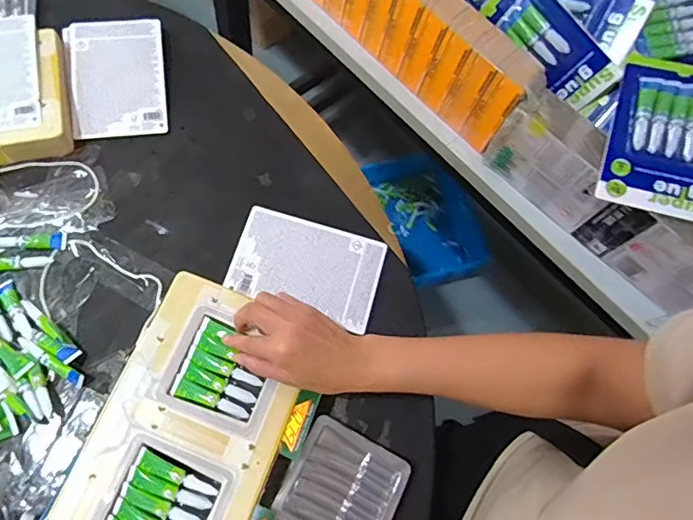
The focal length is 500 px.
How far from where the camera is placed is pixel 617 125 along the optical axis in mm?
543

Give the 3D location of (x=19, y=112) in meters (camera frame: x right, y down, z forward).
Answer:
(-0.385, -0.174, 0.559)

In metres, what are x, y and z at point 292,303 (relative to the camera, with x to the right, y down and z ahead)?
(-0.053, 0.042, 0.483)

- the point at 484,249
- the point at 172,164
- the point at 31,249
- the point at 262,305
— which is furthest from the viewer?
the point at 484,249

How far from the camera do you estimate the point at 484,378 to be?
45.2cm

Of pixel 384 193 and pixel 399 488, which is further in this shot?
pixel 384 193

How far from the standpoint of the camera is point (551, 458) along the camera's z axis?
460 mm

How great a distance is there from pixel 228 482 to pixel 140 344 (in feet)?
0.53

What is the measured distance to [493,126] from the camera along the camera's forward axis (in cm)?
61.3

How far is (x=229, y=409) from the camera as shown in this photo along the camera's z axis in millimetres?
483

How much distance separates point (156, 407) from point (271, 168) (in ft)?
1.02

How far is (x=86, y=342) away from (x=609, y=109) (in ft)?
2.05

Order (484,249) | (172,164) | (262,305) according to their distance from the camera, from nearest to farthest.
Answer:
(262,305) → (172,164) → (484,249)

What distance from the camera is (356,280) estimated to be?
58.1cm

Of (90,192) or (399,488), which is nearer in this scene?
(399,488)

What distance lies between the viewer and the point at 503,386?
44.8 cm

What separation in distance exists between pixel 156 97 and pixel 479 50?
1.302 ft

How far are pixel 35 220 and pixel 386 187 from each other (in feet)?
3.56

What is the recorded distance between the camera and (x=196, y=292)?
0.52 m

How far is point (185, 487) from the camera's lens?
45.1 cm

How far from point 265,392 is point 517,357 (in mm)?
238

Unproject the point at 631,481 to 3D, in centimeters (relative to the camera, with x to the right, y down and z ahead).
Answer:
(15.1, 11.8, 27.8)

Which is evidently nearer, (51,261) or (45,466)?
(45,466)
